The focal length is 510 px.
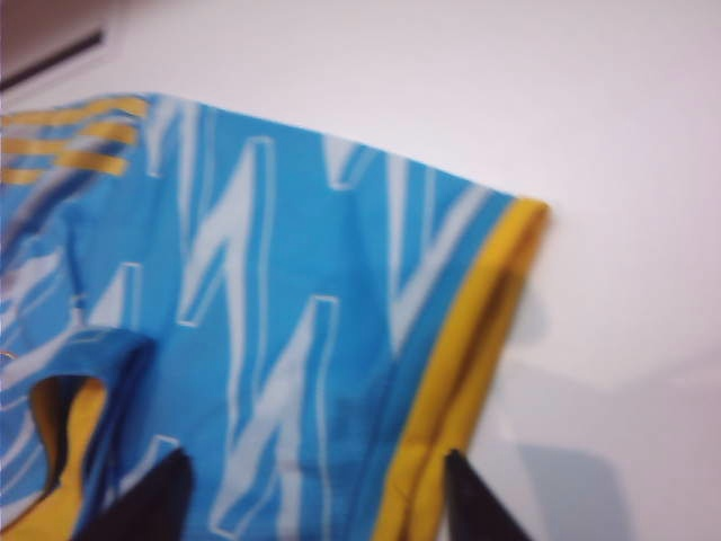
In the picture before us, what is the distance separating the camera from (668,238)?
158mm

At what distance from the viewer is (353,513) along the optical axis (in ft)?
0.59

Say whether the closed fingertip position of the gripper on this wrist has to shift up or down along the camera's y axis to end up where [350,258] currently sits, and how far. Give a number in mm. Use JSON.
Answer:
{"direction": "up", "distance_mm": 41}

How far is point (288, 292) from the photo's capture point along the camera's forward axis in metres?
0.22

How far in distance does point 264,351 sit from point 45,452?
129mm

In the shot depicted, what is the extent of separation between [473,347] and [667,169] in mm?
84

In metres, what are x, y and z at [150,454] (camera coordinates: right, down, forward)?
(-0.095, 0.082, 0.226)

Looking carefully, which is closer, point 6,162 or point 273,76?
point 273,76

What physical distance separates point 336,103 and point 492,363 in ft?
0.44

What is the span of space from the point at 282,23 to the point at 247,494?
0.22 metres

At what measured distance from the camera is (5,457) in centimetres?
26.9

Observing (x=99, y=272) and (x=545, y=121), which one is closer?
(x=545, y=121)

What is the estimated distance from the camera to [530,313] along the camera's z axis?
171 mm

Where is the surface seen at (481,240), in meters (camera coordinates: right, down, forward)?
(0.041, -0.010, 0.185)

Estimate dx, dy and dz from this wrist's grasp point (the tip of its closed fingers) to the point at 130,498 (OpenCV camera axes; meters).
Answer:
(-0.029, -0.001, -0.014)

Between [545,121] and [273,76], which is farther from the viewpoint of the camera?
[273,76]

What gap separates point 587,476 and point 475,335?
2.09 inches

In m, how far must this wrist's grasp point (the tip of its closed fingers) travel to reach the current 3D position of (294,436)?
0.11

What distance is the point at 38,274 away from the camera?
11.75 inches

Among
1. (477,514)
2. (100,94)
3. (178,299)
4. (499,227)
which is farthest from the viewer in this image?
(100,94)

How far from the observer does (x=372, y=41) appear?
0.764ft

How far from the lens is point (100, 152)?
11.94 inches

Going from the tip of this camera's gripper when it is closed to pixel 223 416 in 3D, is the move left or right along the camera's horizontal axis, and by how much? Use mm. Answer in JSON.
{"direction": "left", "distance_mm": 51}

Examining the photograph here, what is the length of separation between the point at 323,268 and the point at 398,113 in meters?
0.07

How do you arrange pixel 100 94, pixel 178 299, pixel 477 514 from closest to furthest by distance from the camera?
pixel 477 514 → pixel 178 299 → pixel 100 94

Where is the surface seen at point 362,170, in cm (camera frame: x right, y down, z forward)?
(-0.2, -4.2, 21.7)

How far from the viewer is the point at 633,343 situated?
155mm
